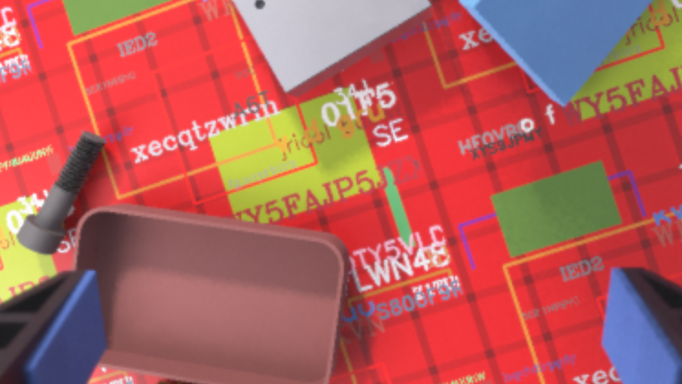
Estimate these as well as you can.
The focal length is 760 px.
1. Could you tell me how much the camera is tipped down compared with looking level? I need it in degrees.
82°
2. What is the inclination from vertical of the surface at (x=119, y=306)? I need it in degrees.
90°
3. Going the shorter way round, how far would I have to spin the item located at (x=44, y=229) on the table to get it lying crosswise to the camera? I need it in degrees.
60°
